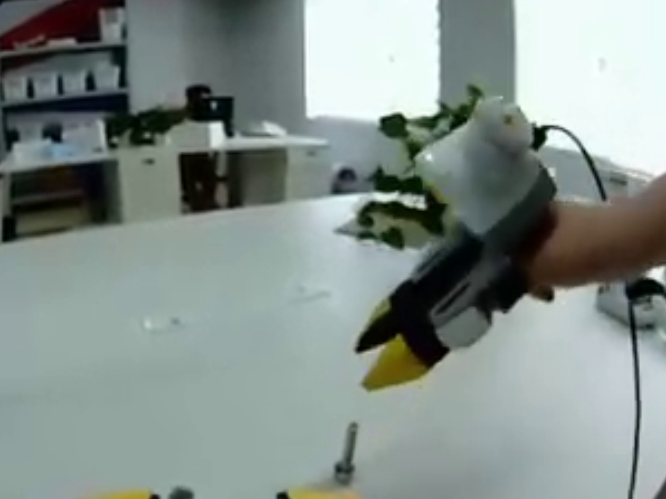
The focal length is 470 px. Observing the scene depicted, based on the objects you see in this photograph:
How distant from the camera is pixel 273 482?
0.368 metres

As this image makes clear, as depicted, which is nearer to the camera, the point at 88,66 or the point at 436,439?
the point at 436,439

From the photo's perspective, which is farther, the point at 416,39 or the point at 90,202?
the point at 90,202

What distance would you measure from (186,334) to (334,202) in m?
0.916

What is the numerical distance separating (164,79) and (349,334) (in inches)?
209.07

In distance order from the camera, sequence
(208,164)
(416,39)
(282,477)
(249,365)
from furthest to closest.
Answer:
(208,164) → (416,39) → (249,365) → (282,477)

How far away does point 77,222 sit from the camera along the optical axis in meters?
3.787

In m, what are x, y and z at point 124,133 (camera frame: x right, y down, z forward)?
(-1.549, -0.918, 3.283)

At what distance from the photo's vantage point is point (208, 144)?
10.216 feet

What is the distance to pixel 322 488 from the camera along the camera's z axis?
1.200ft

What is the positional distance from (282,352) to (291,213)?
0.756 meters

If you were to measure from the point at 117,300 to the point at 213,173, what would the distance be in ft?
11.420

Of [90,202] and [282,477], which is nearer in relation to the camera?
[282,477]

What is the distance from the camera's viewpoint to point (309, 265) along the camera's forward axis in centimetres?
90.6

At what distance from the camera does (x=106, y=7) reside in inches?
183.41

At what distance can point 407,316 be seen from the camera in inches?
12.80

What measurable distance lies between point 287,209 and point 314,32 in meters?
3.382

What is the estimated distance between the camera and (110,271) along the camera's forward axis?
31.72 inches

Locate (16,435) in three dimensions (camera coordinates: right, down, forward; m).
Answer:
(-0.303, 0.184, 0.362)

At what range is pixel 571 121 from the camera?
2299 mm

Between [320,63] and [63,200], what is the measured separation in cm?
292.2

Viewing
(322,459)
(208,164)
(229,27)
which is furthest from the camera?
(229,27)

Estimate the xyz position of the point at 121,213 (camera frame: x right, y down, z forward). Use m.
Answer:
(-1.384, -0.253, 2.908)
